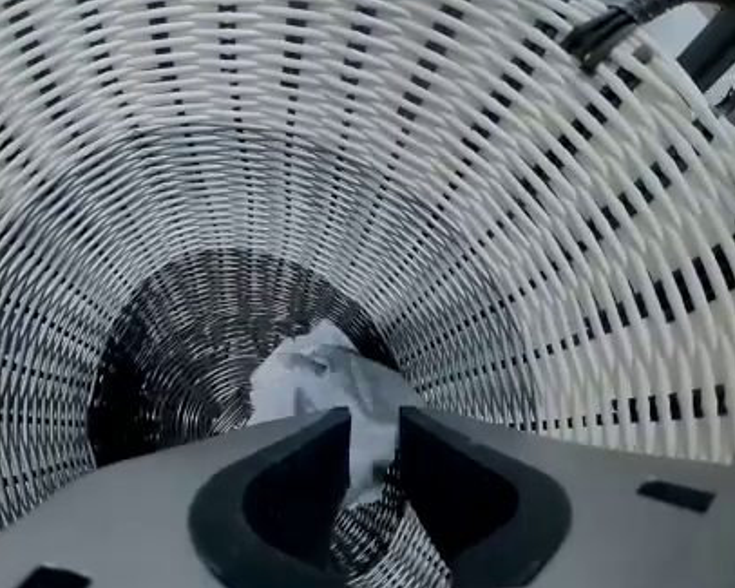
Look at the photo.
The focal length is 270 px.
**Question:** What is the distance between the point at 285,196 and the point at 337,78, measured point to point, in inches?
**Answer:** They're about 4.4 in apart.

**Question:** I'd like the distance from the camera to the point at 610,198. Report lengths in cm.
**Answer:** It's about 8.9 cm away.

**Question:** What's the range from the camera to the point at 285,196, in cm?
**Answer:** Depth: 21.7 cm.

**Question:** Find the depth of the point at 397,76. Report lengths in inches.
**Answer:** 4.6 in from the camera.

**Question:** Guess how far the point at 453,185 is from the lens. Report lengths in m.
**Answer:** The point at 453,185 sits about 0.151 m away.

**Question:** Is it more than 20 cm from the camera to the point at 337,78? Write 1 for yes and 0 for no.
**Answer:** 0

